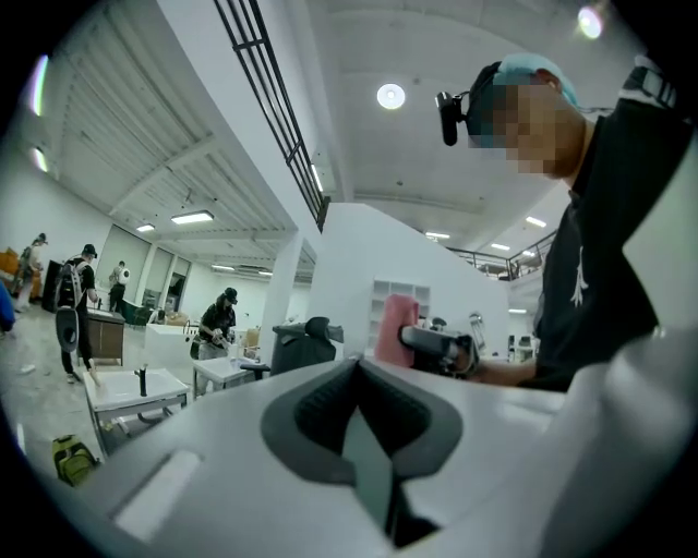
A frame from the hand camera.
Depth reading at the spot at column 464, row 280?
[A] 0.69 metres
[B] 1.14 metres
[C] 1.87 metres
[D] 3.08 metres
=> D
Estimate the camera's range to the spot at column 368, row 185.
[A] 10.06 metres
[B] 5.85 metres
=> B
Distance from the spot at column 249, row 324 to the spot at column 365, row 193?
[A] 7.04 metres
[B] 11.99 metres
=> A
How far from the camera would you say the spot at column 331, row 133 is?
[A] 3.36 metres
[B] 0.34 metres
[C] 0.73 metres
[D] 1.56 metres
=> A
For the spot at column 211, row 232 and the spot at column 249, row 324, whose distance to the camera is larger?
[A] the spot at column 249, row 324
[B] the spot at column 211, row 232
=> A
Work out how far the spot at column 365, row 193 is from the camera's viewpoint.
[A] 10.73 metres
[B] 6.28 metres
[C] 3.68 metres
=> B
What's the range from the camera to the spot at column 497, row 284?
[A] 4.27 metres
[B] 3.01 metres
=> B
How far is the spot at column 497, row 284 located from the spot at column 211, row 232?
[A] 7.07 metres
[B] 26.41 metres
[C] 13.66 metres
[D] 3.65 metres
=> A
